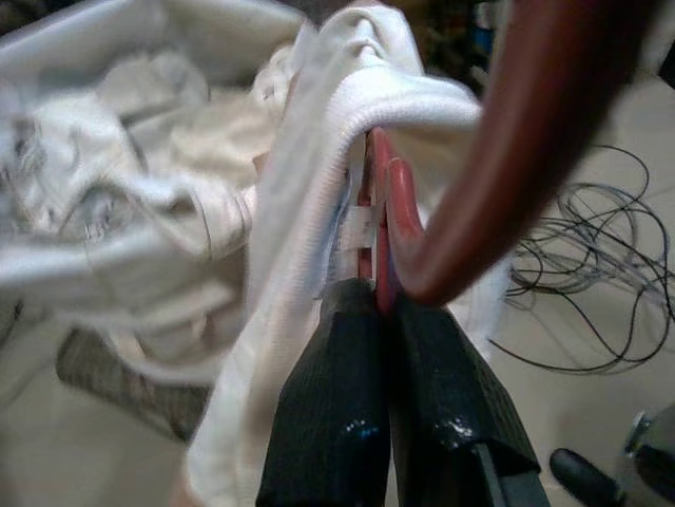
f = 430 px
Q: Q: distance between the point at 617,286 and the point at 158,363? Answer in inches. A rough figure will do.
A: 40 in
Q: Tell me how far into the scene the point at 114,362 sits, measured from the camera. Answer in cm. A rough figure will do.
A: 57 cm
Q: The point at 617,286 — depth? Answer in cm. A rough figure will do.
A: 100 cm
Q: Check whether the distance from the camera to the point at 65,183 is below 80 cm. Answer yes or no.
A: yes
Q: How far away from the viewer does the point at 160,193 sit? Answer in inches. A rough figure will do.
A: 12 in
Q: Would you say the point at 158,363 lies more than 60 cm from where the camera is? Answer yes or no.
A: no
